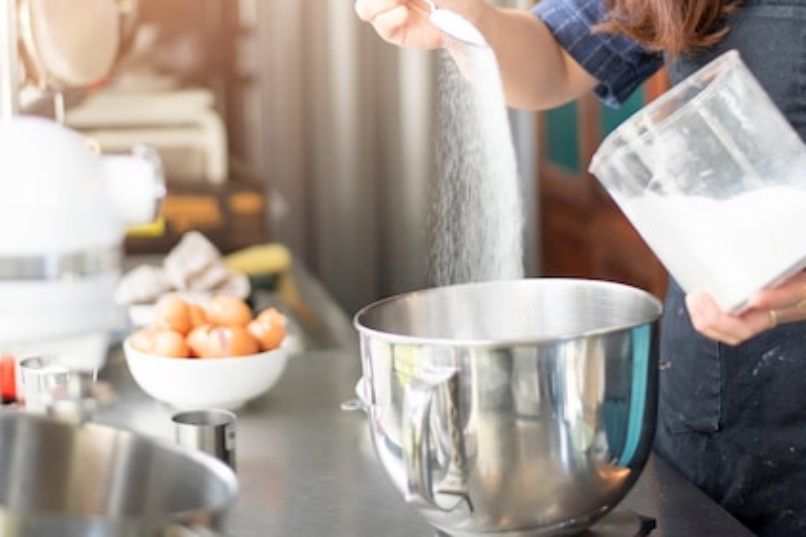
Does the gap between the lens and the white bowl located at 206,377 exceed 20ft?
no
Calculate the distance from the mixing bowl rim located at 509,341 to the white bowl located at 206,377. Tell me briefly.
About 2ft.
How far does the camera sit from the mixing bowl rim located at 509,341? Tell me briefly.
Approximately 7ft.
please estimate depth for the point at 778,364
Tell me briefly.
Approximately 8ft.
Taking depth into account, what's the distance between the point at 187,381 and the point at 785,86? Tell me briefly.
Somewhere around 2ft.
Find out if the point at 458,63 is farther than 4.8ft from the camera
yes
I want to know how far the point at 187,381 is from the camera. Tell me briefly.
8ft.
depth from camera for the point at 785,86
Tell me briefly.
Maybe 8ft.
